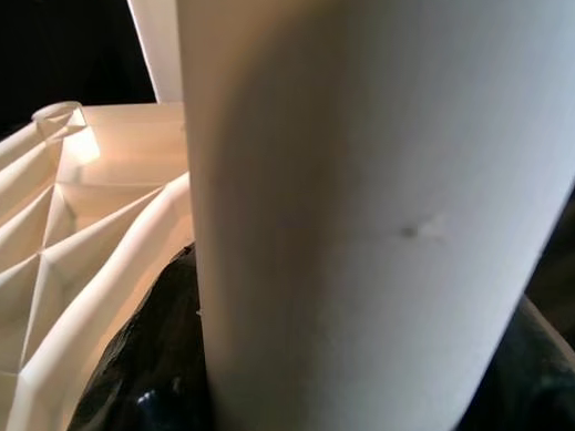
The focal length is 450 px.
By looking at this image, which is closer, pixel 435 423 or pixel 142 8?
pixel 435 423

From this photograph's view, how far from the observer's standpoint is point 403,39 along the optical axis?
45 mm

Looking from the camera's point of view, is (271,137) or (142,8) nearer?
(271,137)

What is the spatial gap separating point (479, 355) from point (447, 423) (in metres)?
0.011

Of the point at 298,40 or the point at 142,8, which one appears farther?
the point at 142,8

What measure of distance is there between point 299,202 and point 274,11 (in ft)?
0.071

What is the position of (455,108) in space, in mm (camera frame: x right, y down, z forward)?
(18, -12, 48)

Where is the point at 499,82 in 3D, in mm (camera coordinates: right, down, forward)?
(22, -14, 47)

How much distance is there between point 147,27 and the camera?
0.599 metres

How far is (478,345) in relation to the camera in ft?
0.182

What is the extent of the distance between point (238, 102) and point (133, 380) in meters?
0.038

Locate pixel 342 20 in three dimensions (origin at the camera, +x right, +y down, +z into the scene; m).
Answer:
(0.006, -0.020, 0.044)

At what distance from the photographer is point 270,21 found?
0.046 m

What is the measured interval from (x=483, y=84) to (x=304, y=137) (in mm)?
20

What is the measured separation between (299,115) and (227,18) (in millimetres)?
13

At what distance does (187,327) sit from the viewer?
0.204 ft

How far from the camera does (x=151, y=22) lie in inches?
23.42

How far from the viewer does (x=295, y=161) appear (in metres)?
0.052

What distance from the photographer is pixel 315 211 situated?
0.177 feet

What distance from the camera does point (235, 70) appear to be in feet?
0.165
